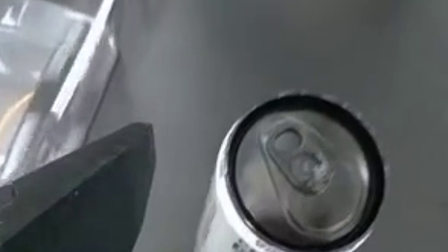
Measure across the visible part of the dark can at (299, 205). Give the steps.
Real span ≈ 5.3 cm
Edge pixels: (212, 182), (370, 224)
Apparent span = √((370 - 212)² + (224 - 182)²) = 163 px
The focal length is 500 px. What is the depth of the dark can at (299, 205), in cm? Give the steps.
Distance = focal length × real span / apparent span = 500 × 5.3 / 163 = 16.3 cm
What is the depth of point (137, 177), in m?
0.10
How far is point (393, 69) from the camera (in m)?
0.39
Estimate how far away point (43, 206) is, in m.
0.07
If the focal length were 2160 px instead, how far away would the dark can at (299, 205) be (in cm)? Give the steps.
Distance = focal length × real span / apparent span = 2160 × 5.3 / 163 = 70.2 cm
